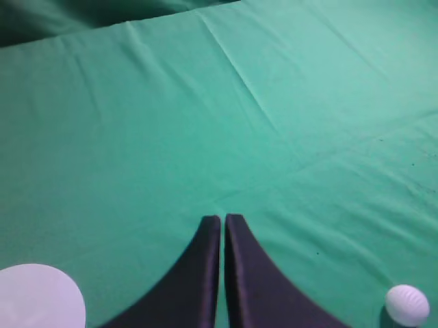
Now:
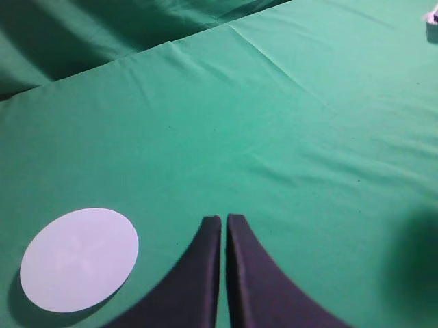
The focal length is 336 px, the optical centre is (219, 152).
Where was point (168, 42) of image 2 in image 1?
[126, 23]
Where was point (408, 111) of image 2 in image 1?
[370, 173]
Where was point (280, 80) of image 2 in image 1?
[251, 108]
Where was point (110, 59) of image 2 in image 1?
[52, 33]
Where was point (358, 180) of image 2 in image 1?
[317, 253]
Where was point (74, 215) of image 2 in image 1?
[5, 272]
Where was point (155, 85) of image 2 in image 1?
[107, 87]
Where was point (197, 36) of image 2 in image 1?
[161, 21]
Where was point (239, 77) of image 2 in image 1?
[206, 95]
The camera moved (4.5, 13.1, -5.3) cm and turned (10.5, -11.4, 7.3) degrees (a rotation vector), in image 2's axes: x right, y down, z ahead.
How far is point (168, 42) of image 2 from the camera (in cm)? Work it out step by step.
Same point in image 1: (126, 23)
Lens distortion: small
Corrected for the turn = (126, 23) rotated by (-10.5, 11.4, -7.3) degrees = (187, 101)
Disparity in y = 101 - 42 = 59 px
Pixels from centre = 101 - 152 = -51 px
Depth = (focal length * move down - pixels from centre * move ahead) / disparity = (336 * 13.1 - (-51) * (-5.3)) / 59 = (4401.6 - 270.3) / 59 = 4131.3 / 59 = 70.0 cm
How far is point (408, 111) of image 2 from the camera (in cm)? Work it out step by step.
Same point in image 1: (370, 173)
Lens distortion: small
Corrected for the turn = (370, 173) rotated by (-10.5, 11.4, -7.3) degrees = (471, 216)
Disparity in y = 216 - 111 = 105 px
Pixels from centre = 216 - 152 = 64 px
Depth = (focal length * move down - pixels from centre * move ahead) / disparity = (336 * 13.1 - 64 * (-5.3)) / 105 = (4401.6 - (-339.2)) / 105 = 4740.8 / 105 = 45.2 cm
